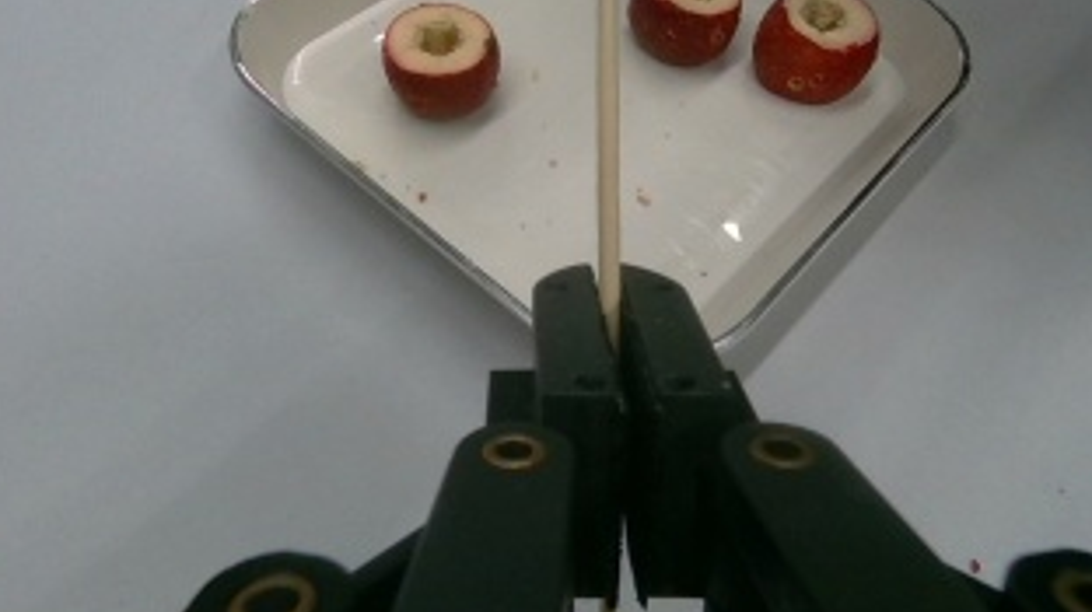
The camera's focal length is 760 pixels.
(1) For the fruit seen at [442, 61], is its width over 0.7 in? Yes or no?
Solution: Yes.
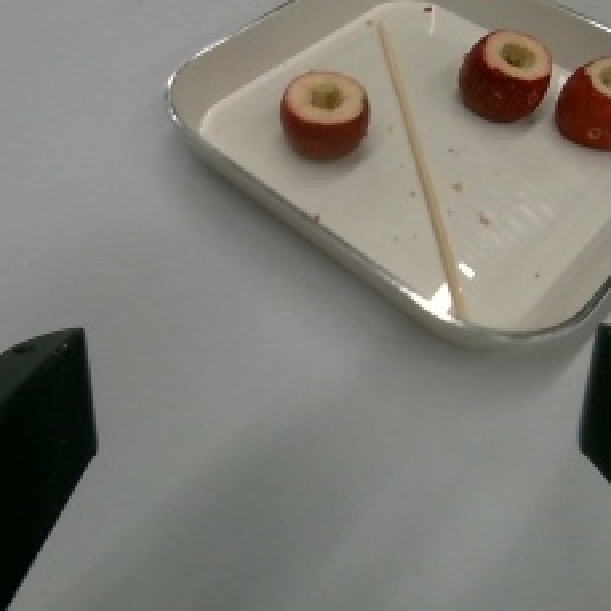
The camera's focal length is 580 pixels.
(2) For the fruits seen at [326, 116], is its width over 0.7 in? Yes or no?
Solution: Yes.
